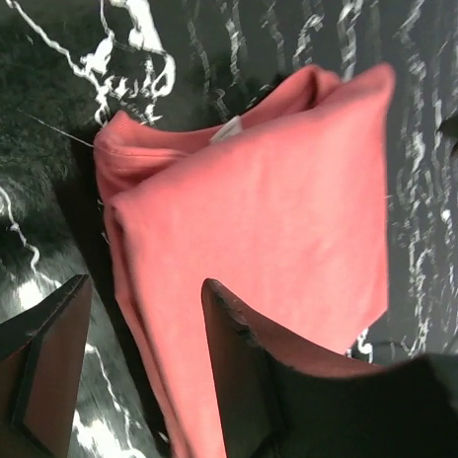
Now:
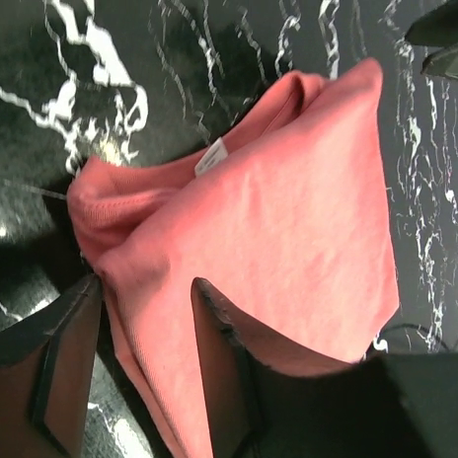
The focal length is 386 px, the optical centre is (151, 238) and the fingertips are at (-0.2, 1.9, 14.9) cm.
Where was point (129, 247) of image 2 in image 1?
[142, 192]
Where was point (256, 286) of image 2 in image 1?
[256, 259]
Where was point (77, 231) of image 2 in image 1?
[99, 174]
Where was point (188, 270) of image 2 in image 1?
[195, 225]
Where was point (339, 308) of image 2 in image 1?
[330, 297]
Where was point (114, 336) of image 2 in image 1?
[115, 276]
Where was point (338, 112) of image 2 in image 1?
[349, 107]
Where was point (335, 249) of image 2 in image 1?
[332, 238]
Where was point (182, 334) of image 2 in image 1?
[181, 286]
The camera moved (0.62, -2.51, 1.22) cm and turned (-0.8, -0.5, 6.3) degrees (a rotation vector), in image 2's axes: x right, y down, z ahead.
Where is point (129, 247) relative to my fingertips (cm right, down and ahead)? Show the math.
In image 1: (142, 192)
Lens distortion: small
With the camera's turn undone = (142, 192) rotated by (0.8, 0.5, -6.3) degrees = (140, 188)
Disparity in y = 188 - 247 = -59 px
Pixels from centre = 188 - 238 = -50 px
Depth = (focal length * move down - pixels from centre * move ahead) / disparity = (386 * (-2.51) - (-50) * 1.22) / (-59) = (-968.86 - (-61)) / (-59) = -907.86 / (-59) = 15.4 cm
Right of the camera = (x - centre x) * depth / focal length = (129 - 151) * 15.4 / 386 = -0.9 cm
Down from the camera = (y - centre y) * depth / focal length = (247 - 238) * 15.4 / 386 = 0.4 cm
From the fingertips = (right, down, depth) - fingertips = (-0.9, 0.4, 15.4) - (-0.2, 1.9, 14.9) = (-0.7, -1.5, 0.5) cm
Is that point where the fingertips would close? no
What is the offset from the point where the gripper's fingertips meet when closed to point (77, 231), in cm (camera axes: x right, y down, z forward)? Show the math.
In image 1: (99, 174)
Lens distortion: small
With the camera's turn undone = (99, 174) rotated by (0.8, 0.5, -6.3) degrees = (95, 174)
Disparity in y = 174 - 231 = -57 px
Pixels from centre = 174 - 238 = -64 px
Depth = (focal length * move down - pixels from centre * move ahead) / disparity = (386 * (-2.51) - (-64) * 1.22) / (-57) = (-968.86 - (-78.08)) / (-57) = -890.78 / (-57) = 15.6 cm
Right of the camera = (x - centre x) * depth / focal length = (77 - 151) * 15.6 / 386 = -3.0 cm
Down from the camera = (y - centre y) * depth / focal length = (231 - 238) * 15.6 / 386 = -0.3 cm
From the fingertips = (right, down, depth) - fingertips = (-3.0, -0.3, 15.6) - (-0.2, 1.9, 14.9) = (-2.8, -2.2, 0.7) cm
Is that point where the fingertips would close? no
